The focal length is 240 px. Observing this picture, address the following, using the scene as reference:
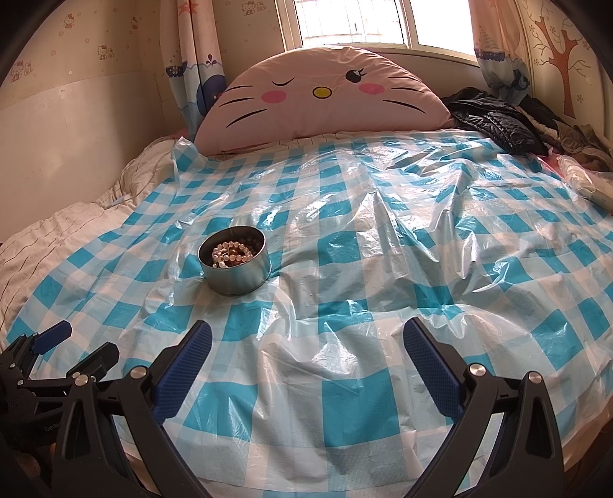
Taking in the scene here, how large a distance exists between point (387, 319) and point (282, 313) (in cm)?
11.3

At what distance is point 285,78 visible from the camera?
0.756 m

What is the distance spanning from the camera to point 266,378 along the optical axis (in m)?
0.178

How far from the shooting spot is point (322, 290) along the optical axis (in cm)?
27.6

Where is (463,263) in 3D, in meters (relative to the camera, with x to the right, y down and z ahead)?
(0.192, 0.008, 0.247)

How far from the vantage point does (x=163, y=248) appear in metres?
0.408

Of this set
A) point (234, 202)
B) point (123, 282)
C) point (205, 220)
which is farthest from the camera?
point (234, 202)

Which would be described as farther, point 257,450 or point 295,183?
point 295,183

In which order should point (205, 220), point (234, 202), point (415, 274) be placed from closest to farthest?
point (415, 274), point (205, 220), point (234, 202)

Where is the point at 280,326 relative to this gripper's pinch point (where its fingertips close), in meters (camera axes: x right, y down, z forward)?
(-0.029, 0.034, 0.104)

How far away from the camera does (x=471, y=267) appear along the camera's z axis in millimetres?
236

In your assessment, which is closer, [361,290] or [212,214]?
[361,290]

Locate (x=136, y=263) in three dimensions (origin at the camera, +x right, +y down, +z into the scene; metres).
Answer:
(-0.330, 0.012, 0.367)

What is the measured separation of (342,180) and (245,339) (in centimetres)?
41.4

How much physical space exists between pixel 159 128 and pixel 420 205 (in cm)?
136.4

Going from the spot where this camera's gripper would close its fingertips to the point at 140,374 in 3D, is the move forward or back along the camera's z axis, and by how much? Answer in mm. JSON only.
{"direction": "back", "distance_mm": 68}

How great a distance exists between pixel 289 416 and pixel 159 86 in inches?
62.48

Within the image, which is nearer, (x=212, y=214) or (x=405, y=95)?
(x=212, y=214)

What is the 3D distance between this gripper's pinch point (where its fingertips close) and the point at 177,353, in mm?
73

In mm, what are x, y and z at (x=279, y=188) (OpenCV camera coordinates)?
(-69, -166, 554)

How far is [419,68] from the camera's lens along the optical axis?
0.790 meters

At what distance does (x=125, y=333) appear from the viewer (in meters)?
0.238

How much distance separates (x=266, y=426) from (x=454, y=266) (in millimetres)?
264

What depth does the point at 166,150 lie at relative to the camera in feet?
2.506

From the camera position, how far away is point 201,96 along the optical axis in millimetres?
806

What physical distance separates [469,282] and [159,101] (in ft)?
5.187

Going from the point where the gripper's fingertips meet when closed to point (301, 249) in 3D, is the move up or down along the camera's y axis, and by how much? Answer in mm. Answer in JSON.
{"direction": "up", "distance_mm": 48}
